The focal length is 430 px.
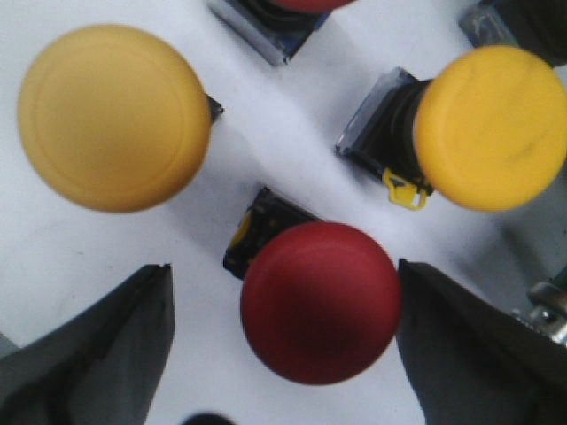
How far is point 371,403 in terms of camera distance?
0.616 ft

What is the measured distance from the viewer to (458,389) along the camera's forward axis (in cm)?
8.5

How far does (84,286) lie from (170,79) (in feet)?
0.361

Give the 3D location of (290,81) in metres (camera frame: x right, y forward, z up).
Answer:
(0.002, 0.168, 0.043)

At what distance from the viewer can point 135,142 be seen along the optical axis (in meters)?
0.090

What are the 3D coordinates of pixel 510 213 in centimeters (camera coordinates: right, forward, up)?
(9.7, 18.7, -0.9)

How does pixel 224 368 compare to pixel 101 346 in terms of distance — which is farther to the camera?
pixel 224 368

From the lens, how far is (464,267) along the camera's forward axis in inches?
7.35

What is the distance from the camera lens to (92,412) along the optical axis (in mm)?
70

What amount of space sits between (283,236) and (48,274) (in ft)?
0.362

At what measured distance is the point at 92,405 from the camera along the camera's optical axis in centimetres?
7.0

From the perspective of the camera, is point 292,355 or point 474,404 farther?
point 292,355

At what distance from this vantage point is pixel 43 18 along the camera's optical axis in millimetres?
154

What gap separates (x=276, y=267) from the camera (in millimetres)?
98

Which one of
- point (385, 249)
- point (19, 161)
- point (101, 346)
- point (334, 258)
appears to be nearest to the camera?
point (101, 346)

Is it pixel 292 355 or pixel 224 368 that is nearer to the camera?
pixel 292 355

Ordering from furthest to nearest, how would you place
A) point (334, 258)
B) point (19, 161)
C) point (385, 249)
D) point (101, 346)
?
point (385, 249), point (19, 161), point (334, 258), point (101, 346)

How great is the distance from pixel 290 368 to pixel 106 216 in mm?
99

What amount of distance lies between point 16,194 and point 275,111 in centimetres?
10.0

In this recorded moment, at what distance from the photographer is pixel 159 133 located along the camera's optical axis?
0.296ft

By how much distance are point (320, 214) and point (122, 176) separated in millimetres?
99

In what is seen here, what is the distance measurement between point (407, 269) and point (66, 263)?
125 mm

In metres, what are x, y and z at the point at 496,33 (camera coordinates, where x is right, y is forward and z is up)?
(0.077, 0.158, 0.058)
